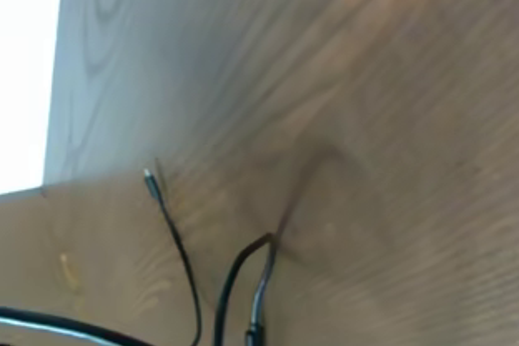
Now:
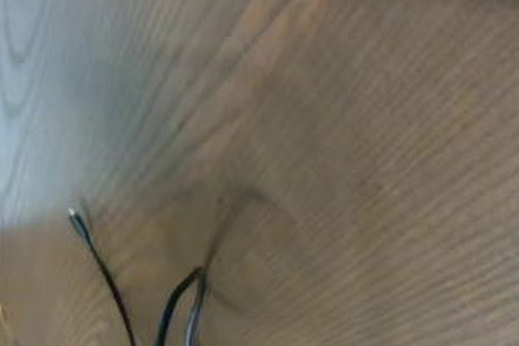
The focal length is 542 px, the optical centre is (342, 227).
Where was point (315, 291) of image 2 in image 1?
[393, 270]
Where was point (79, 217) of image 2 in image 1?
[153, 178]
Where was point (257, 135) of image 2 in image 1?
[348, 108]
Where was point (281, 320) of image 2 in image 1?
[354, 295]
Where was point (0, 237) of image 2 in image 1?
[72, 190]
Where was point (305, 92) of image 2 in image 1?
[407, 67]
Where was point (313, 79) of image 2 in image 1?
[418, 53]
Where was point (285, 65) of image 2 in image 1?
[388, 38]
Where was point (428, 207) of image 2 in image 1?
out of view
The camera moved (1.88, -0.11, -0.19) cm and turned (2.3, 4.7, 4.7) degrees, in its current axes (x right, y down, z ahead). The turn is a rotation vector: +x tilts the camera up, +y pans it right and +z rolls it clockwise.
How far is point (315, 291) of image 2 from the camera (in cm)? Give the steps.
Same point in image 1: (393, 270)
Lens distortion: small
Without the rotation = (393, 270) rotated by (-2.3, -4.7, -4.7) degrees = (353, 289)
Parallax in x = 353 - 315 = 38 px
Pixels from centre = 353 - 342 = 11 px
Depth = (focal length * move right - pixels from centre * move ahead) / parallax = (542 * 1.88 - 11 * (-0.19)) / 38 = (1018.96 - (-2.09)) / 38 = 1021.05 / 38 = 26.9 cm
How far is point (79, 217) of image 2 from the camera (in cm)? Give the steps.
Same point in image 1: (153, 178)
Lens distortion: small
Without the rotation = (153, 178) rotated by (-2.3, -4.7, -4.7) degrees = (99, 217)
Parallax in x = 99 - 79 = 20 px
Pixels from centre = 99 - 342 = -243 px
Depth = (focal length * move right - pixels from centre * move ahead) / parallax = (542 * 1.88 - (-243) * (-0.19)) / 20 = (1018.96 - 46.17) / 20 = 972.79 / 20 = 48.6 cm
